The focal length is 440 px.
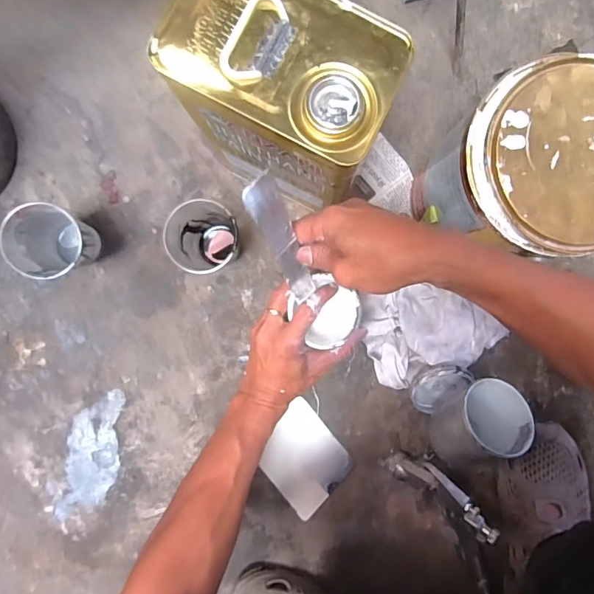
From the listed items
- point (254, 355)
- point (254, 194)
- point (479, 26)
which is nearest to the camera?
point (254, 194)

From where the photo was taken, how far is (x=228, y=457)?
0.42 m

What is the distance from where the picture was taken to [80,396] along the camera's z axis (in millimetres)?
570

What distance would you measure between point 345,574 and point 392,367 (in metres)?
0.28

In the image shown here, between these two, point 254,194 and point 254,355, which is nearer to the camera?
point 254,194

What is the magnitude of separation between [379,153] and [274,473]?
426mm

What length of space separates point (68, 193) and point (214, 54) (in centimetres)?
33.6

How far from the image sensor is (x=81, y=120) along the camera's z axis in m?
0.54

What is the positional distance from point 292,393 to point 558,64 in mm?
375

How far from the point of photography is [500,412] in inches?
19.03

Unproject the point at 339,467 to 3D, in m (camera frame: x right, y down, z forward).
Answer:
(0.056, 0.218, 0.562)

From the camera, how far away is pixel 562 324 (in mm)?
267

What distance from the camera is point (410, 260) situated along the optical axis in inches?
11.76

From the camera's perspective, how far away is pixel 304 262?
372 millimetres

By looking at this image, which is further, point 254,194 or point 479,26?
point 479,26

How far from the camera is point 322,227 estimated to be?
332 millimetres

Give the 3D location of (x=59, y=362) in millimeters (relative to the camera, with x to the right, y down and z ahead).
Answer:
(-293, 81, 569)

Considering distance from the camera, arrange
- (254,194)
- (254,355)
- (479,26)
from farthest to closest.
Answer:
1. (479,26)
2. (254,355)
3. (254,194)

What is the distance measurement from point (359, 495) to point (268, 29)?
51.9 cm

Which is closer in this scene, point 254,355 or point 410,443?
point 254,355

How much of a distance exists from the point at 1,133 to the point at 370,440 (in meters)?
0.57

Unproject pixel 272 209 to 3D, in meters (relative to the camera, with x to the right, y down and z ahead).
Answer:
(-0.015, -0.059, 0.295)

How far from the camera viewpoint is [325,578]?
0.56 m
